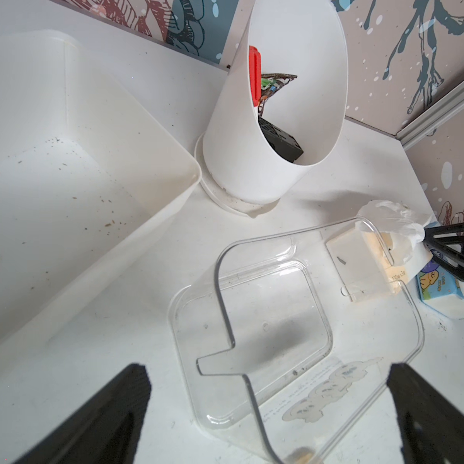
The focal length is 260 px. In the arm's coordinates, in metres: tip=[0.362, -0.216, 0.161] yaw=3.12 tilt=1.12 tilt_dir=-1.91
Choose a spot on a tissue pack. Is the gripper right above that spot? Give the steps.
Tissue pack: pixel (448, 295)
Spot straight below the gripper: (165, 388)
Offset right in the picture ≈ 0.397 m
Offset up in the picture ≈ 0.124 m
Picture right, in the arm's axes = (cos(yaw), sin(yaw)) = (cos(3.12), sin(3.12)) = (-1.000, 0.022)
Picture up, in the arm's axes = (-sin(yaw), cos(yaw)) = (-0.022, -1.000)
Move = offset right × picture right + offset up × picture up = 0.397 × (-1.000, 0.022) + 0.124 × (-0.022, -1.000) = (-0.400, -0.115) m
Target = tip + move = (0.362, -0.216) + (-0.400, -0.115) = (-0.038, -0.331) m
Length of the move = √((-0.400)² + (-0.115)²) = 0.416 m
Lined up (within 0.02 m)? 0.416 ≥ 0.02, so no
